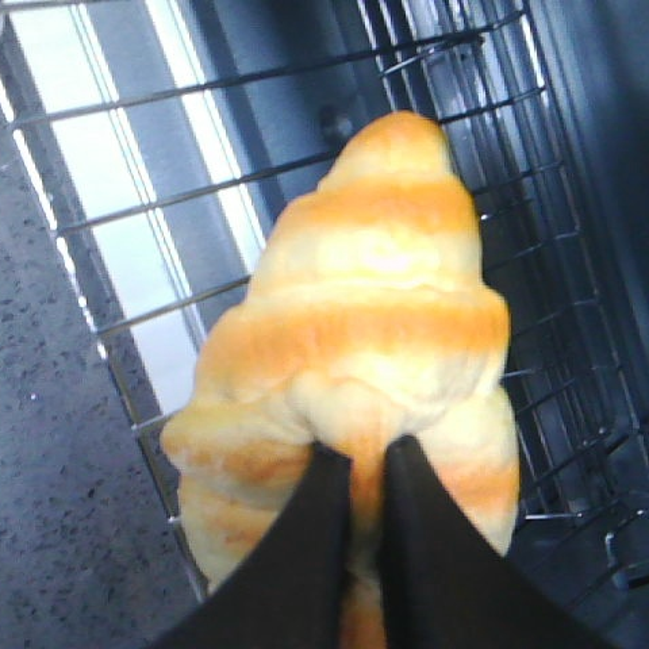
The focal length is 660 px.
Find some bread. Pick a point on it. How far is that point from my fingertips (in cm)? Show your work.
Where the fingertips would meet: pixel (378, 490), depth ≈ 11.7 cm
Bread: pixel (367, 334), depth ≈ 11.0 cm
Forward = object depth − fingertip depth = 11.0 − 11.7 = -0.7 cm
Right of the fingertips ≈ -0.2 cm
Down from the fingertips ≈ -2.8 cm
Total distance = √(forward² + right² + down²) = √((-0.7)² + (-0.2)² + (-2.8)²) = 2.9 cm
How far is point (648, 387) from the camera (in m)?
0.32
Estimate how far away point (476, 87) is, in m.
0.28
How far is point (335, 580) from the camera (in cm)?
7.5
